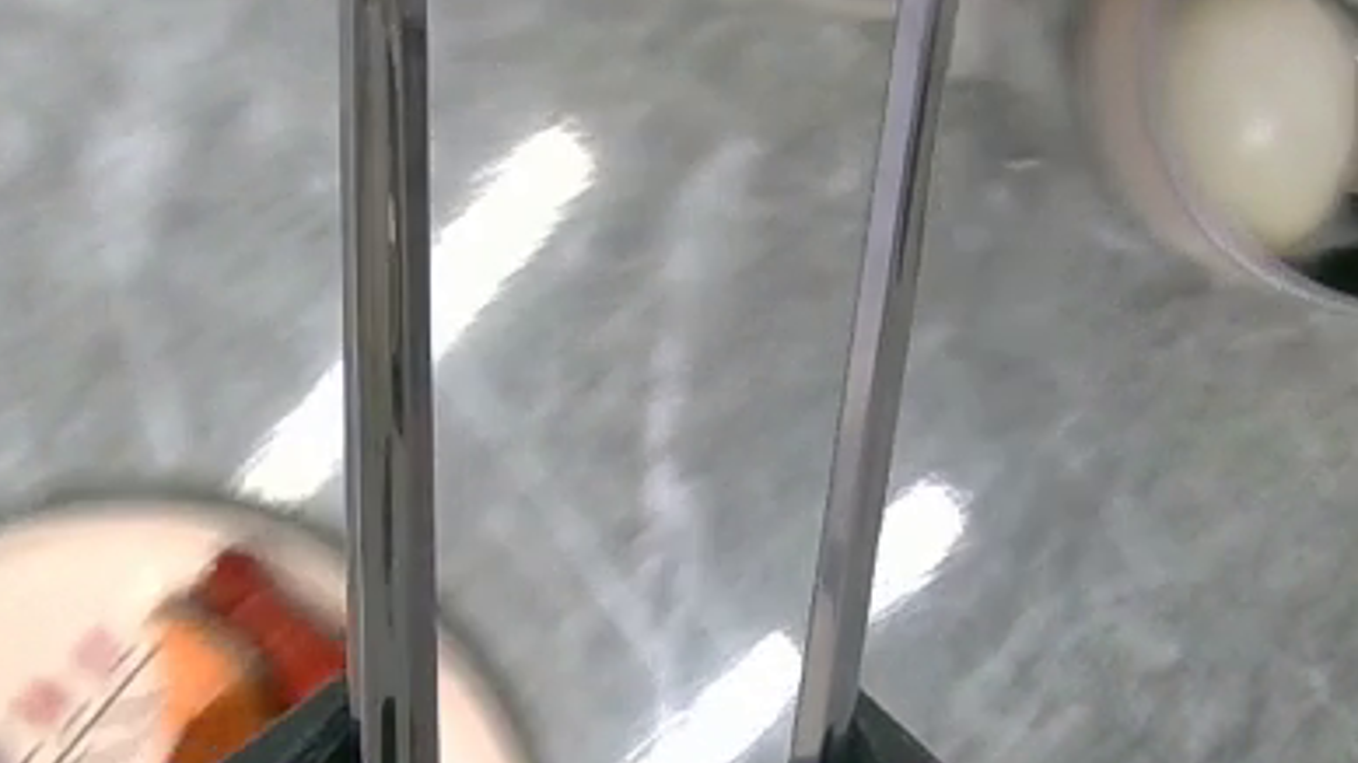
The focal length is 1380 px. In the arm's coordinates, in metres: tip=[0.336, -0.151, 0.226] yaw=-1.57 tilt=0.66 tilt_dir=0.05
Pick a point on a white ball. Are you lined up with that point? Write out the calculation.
White ball: pixel (1261, 89)
Going straight down, the gripper lands at: (672, 427)
Error right in the image ~ 0.124 m
Error up in the image ~ 0.081 m
Image right, in the arm's axes = (cos(yaw), sin(yaw)) = (cos(-1.57), sin(-1.57)) = (0.001, -1.000)
Image up, in the arm's axes = (-sin(yaw), cos(yaw)) = (1.000, 0.001)
Move = error right * image right + error up * image up = 0.124 * (0.001, -1.000) + 0.081 * (1.000, 0.001) = (0.081, -0.124) m
Target = tip + move = (0.336, -0.151) + (0.081, -0.124) = (0.417, -0.275) m
Length of the move = sqrt(0.081**2 + (-0.124)**2) = 0.148 m
Lined up (within 0.02 m)? 0.148 >= 0.02, so no
